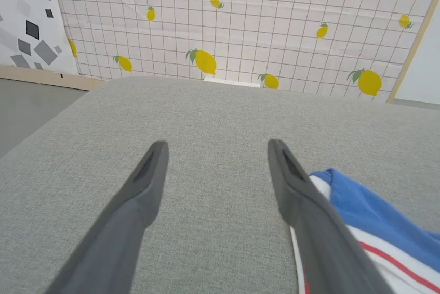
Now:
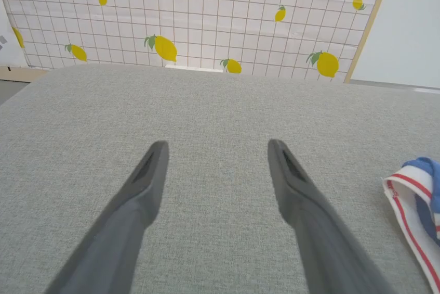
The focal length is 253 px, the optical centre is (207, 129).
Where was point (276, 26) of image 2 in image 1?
[317, 43]
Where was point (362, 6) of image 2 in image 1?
[409, 24]
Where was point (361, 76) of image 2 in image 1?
[407, 96]
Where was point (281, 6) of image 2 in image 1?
[323, 23]
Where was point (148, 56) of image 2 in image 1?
[188, 69]
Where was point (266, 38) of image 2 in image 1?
[306, 54]
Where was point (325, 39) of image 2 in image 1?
[369, 57]
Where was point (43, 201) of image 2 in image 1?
[108, 201]
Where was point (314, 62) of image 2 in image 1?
[355, 80]
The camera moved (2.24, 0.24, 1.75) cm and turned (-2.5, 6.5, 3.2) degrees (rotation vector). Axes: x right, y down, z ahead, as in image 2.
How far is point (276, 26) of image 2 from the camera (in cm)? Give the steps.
Match in image 1: (317, 43)
Lens distortion: small
Without the rotation = (317, 43) rotated by (2.5, -6.5, -3.2) degrees = (281, 29)
Shift in x = 281 − 276 = 5 px, too small to triangulate
Depth ≈ 84.3 cm
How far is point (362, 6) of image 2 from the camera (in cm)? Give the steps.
Match in image 1: (409, 24)
Lens distortion: too large to triangulate
Depth ≈ 78.1 cm
